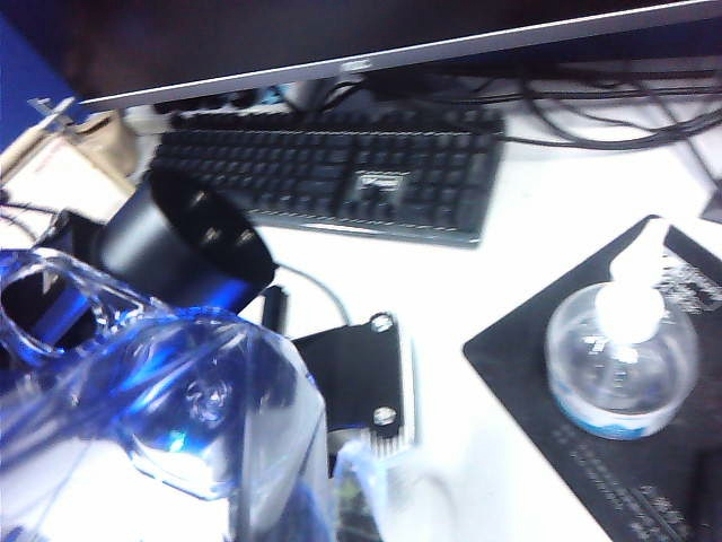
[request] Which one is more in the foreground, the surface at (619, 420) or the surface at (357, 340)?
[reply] The surface at (357, 340).
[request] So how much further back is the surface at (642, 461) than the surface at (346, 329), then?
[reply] 95 millimeters.
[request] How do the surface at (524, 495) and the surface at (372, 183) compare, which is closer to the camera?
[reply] The surface at (524, 495).
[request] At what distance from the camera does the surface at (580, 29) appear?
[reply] 389 millimeters.
